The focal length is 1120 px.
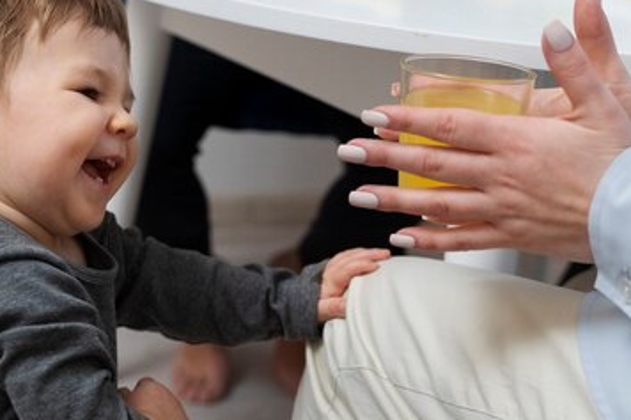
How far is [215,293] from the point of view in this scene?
1.00 metres

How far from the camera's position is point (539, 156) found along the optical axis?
0.70m

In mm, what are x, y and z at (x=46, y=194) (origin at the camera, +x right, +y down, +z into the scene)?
(-205, -12, 862)

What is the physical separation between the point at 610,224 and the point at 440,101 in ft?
0.60

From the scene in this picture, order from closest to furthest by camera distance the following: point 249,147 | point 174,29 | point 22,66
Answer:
point 22,66 → point 174,29 → point 249,147

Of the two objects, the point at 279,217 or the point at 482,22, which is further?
the point at 279,217

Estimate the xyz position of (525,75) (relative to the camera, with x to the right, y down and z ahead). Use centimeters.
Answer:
(15, -10, 79)

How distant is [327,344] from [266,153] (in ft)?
4.95

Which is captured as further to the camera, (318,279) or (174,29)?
(174,29)

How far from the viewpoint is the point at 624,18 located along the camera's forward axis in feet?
3.35

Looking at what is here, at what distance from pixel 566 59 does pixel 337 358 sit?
0.31 m

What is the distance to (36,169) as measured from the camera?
0.85 m

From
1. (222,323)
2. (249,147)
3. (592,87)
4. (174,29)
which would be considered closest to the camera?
(592,87)

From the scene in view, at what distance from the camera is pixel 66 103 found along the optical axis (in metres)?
0.85

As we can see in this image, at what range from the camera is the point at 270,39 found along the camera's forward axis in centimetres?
105

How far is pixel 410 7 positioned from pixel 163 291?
13.1 inches

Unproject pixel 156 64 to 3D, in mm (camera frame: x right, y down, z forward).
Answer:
(-182, -167, 1287)

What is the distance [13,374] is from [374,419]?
26 centimetres

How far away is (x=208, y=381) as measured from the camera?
172cm

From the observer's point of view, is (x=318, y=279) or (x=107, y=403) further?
(x=318, y=279)

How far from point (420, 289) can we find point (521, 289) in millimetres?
78

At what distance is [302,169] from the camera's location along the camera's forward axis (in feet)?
7.97

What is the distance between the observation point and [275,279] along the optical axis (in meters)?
1.02
